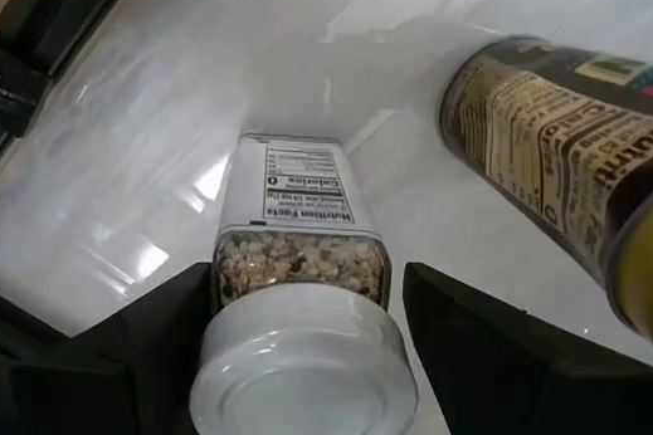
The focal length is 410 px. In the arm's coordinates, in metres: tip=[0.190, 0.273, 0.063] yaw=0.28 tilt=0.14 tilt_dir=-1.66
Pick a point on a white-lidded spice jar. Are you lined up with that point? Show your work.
White-lidded spice jar: pixel (300, 254)
Spot straight below the gripper: (313, 283)
Gap right in the picture: about -0.004 m
Gap up in the picture: about 0.022 m
Picture right, in the arm's axes = (cos(yaw), sin(yaw)) = (cos(0.28), sin(0.28)) = (0.961, 0.276)
Picture up, in the arm's axes = (-sin(yaw), cos(yaw)) = (-0.276, 0.961)
Move = gap right * picture right + gap up * picture up = -0.004 * (0.961, 0.276) + 0.022 * (-0.276, 0.961) = (-0.010, 0.020) m
New position = tip + move = (0.190, 0.273) + (-0.010, 0.020) = (0.180, 0.293) m
Length of the move = sqrt((-0.010)^2 + 0.020^2) = 0.022 m
Lined up (within 0.02 m)? 0.022 >= 0.02, so no
